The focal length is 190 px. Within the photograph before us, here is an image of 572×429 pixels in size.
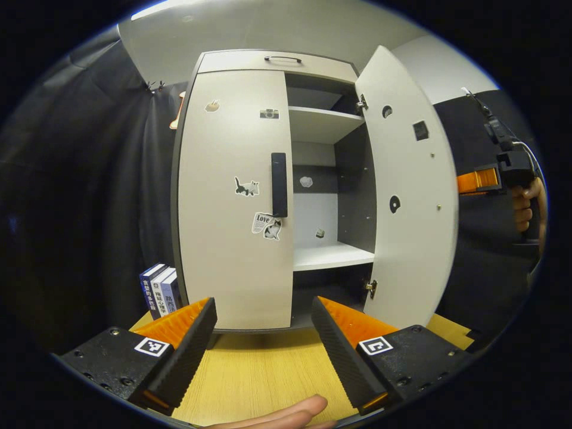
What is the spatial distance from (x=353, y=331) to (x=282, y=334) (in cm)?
58.4

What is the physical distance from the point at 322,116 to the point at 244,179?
310 millimetres

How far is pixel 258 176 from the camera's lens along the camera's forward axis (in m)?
0.378

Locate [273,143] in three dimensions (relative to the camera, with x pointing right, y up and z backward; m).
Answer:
(-0.024, 0.173, -0.381)

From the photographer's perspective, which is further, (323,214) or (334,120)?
(323,214)

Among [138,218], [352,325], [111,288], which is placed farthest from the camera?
[138,218]

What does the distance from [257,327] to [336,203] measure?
1.787ft

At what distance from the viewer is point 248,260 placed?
0.387 metres

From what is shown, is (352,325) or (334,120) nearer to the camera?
(352,325)

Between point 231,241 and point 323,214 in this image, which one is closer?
point 231,241

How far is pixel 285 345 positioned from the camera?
0.476m

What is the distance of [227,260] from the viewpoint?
0.378m

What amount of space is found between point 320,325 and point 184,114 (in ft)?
1.607

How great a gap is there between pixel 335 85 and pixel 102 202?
911mm

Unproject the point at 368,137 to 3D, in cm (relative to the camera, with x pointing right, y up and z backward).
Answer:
(23.9, 24.2, -46.4)

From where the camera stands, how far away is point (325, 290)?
612 millimetres

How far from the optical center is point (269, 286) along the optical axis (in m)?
0.402

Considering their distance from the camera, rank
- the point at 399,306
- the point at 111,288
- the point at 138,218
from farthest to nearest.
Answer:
1. the point at 138,218
2. the point at 111,288
3. the point at 399,306

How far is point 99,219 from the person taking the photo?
42.1cm

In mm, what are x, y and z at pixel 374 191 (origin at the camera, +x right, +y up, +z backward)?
(241, 70, -475)

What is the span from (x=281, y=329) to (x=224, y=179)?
0.450m

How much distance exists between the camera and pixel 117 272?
483mm

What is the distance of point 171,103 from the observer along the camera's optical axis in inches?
27.53
